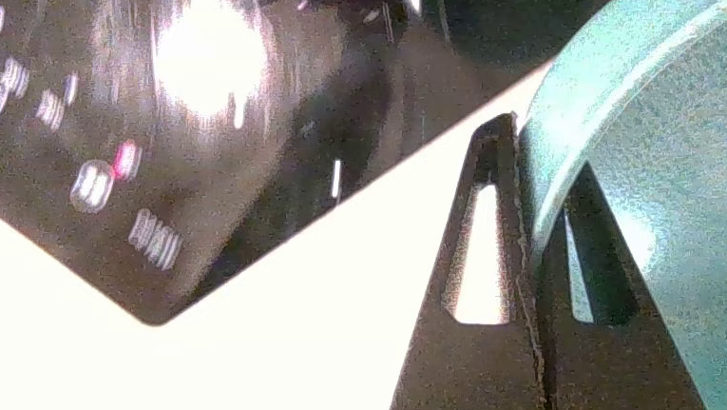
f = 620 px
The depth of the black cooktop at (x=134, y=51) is 24.0 cm.
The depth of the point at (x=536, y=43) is 24.2 cm.
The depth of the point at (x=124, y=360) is 31.8 cm.
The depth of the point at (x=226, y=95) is 25.0 cm.
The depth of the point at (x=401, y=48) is 24.1 cm.
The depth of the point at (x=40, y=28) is 23.4 cm.
